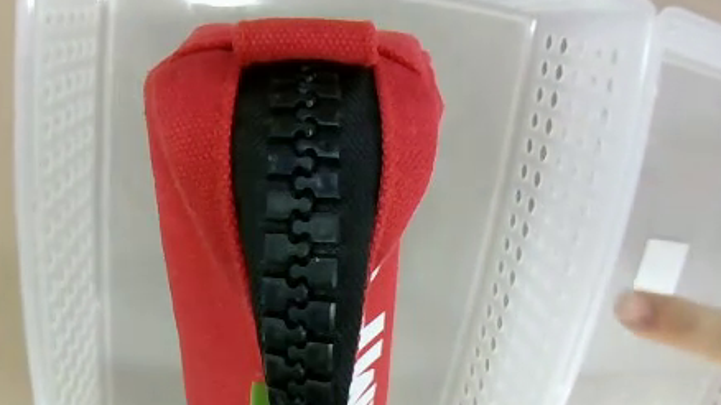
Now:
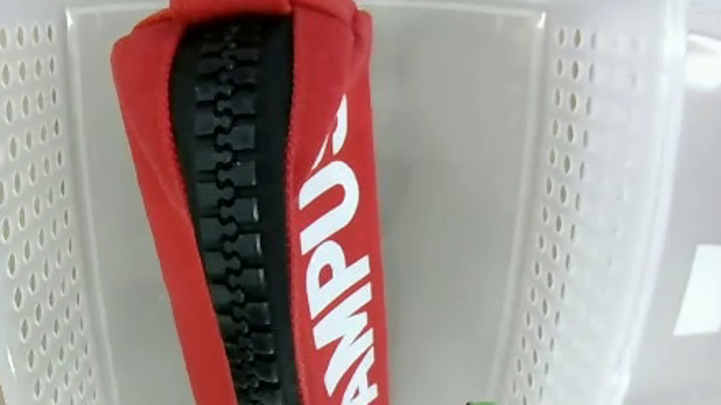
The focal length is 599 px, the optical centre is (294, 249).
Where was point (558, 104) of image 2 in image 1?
[540, 100]
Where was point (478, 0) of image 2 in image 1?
[480, 3]
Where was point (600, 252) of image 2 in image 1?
[568, 231]
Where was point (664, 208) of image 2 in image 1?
[628, 196]
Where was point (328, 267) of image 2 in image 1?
hidden
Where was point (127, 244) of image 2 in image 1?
[139, 192]
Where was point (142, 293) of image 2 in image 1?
[147, 240]
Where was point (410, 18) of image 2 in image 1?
[419, 13]
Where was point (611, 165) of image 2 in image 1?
[584, 157]
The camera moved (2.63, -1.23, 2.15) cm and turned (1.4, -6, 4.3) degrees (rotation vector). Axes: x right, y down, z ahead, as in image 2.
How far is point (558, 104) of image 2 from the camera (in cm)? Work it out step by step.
Match in image 1: (540, 100)
Lens distortion: too large to triangulate
Depth ≈ 21.5 cm
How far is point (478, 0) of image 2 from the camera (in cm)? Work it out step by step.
Match in image 1: (480, 3)
Lens distortion: too large to triangulate
Depth ≈ 20.6 cm
